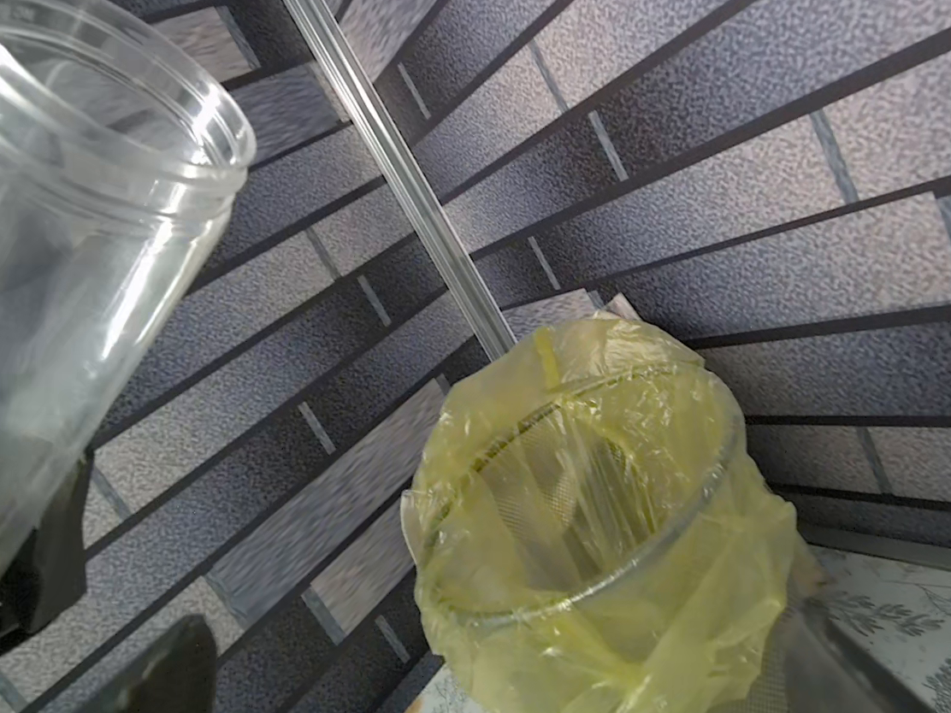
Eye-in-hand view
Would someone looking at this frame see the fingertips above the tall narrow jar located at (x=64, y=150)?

No.

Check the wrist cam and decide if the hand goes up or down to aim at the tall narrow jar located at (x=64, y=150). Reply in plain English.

To point straight at the tall narrow jar located at (x=64, y=150), the robot's hand shifts in its camera picture up.

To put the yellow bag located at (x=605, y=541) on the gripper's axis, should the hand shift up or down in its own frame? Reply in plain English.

In gripper coordinates, pointing straight at the yellow bag located at (x=605, y=541) requires the gripper to move down.

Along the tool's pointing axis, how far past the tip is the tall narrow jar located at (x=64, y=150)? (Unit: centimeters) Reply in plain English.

For the fingertips to be even with the tall narrow jar located at (x=64, y=150), the arm must advance 3.0 centimetres.

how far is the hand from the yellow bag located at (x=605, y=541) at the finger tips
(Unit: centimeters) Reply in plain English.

The Euclidean distance from the gripper fingertips to the yellow bag located at (x=605, y=541) is 42.7 centimetres.

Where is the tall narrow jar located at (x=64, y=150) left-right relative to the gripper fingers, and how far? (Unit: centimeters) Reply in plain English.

With respect to the gripper tips, the lateral displacement of the tall narrow jar located at (x=64, y=150) is 6.9 centimetres left.

